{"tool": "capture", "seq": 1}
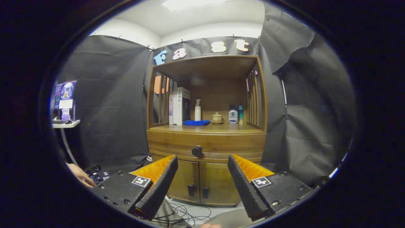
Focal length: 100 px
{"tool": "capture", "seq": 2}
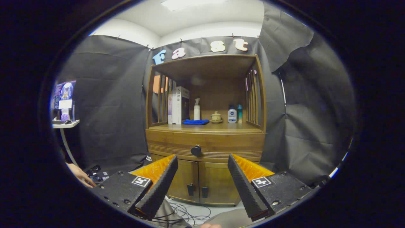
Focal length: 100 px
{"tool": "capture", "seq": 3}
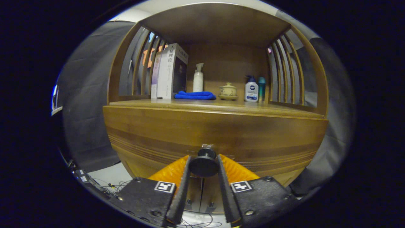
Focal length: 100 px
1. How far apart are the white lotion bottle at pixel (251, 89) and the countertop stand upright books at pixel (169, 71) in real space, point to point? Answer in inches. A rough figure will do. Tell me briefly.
14 inches or so.
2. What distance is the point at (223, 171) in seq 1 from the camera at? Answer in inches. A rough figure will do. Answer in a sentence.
I'd say 15 inches.
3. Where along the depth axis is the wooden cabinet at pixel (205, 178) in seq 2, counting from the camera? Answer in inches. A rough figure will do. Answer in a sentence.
It's 15 inches away.
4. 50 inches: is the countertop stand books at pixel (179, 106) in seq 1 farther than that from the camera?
no
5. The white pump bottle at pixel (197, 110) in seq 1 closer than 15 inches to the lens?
no
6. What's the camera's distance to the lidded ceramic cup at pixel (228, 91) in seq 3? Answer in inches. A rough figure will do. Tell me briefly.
15 inches, roughly.
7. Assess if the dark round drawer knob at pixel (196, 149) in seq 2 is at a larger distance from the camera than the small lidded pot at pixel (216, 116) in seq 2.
no
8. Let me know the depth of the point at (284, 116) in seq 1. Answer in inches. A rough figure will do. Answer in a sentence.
Its depth is about 30 inches.
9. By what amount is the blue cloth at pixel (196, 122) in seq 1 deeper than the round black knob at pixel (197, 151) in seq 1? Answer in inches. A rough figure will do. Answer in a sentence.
I'd say 11 inches.
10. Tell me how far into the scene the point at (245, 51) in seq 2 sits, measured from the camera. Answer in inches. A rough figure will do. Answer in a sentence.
It's 37 inches away.
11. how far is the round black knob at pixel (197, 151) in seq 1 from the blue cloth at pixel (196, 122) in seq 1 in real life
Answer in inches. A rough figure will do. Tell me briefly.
About 11 inches apart.
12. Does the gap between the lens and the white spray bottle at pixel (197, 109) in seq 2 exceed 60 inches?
no
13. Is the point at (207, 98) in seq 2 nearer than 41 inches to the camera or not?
yes
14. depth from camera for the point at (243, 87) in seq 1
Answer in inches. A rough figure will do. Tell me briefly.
Estimated at 27 inches.
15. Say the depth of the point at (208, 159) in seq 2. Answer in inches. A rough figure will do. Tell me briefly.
Around 15 inches.
